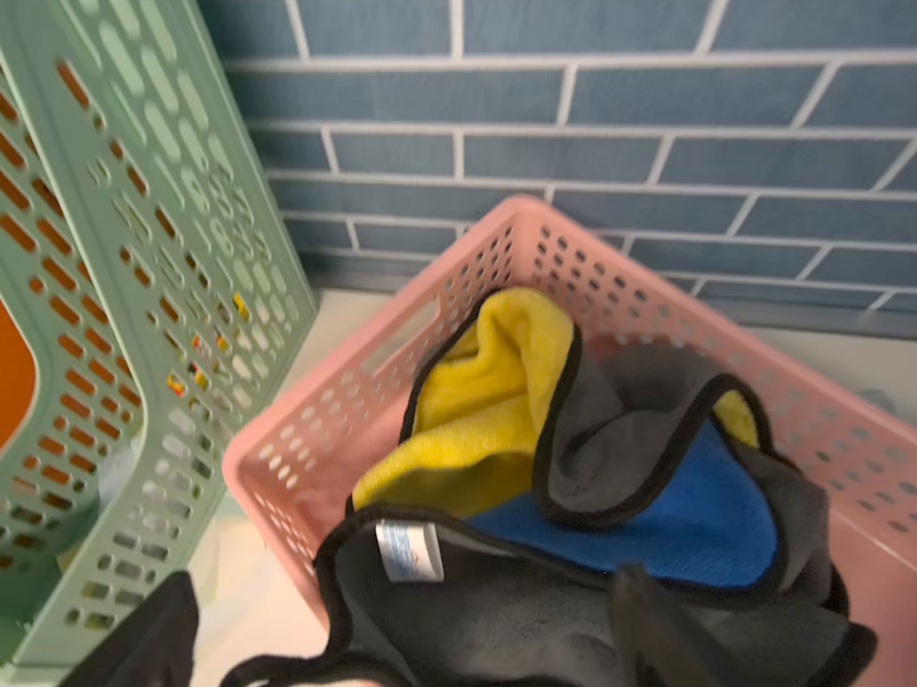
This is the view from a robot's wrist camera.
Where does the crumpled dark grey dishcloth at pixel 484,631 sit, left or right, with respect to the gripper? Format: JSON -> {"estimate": "right"}
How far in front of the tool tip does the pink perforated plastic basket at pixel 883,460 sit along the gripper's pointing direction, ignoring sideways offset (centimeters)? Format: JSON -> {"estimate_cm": 12.4}
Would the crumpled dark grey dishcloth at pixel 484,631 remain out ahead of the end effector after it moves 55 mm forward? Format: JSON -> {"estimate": true}
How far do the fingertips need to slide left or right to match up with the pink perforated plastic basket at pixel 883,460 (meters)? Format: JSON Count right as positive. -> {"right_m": 0.247}
